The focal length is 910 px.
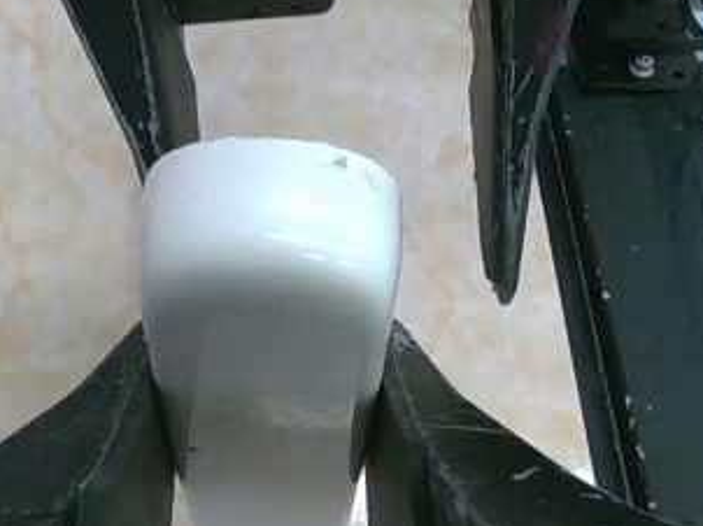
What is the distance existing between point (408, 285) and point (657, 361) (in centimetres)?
11.5

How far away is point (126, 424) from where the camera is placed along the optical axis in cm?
9.8

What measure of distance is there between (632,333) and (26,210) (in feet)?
0.95

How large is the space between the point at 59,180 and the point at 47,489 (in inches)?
15.33

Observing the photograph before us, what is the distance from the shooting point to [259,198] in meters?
0.09

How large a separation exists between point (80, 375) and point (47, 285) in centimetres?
5.0

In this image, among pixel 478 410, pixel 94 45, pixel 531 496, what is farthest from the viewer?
pixel 94 45

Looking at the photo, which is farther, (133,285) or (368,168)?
(133,285)

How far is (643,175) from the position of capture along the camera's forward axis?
48.0 cm

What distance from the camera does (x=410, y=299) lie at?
42.8 cm

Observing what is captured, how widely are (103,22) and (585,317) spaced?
1.048ft

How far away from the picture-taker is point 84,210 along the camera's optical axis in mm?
436

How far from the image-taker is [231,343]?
0.10 metres

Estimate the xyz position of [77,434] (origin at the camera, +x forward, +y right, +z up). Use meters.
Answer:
(0.094, -0.029, -0.018)

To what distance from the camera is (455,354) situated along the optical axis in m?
0.41

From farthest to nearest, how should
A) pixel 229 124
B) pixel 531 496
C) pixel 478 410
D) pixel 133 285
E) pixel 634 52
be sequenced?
pixel 634 52 → pixel 229 124 → pixel 133 285 → pixel 478 410 → pixel 531 496

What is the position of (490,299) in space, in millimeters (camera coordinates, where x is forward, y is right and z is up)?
(433, 64, -16)

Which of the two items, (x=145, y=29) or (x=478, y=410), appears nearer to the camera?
(x=478, y=410)

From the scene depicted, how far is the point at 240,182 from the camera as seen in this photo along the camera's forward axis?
0.09 metres

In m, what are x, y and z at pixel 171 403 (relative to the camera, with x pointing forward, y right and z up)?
(0.116, -0.023, -0.018)

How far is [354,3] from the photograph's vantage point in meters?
0.54

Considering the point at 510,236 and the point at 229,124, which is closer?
the point at 510,236
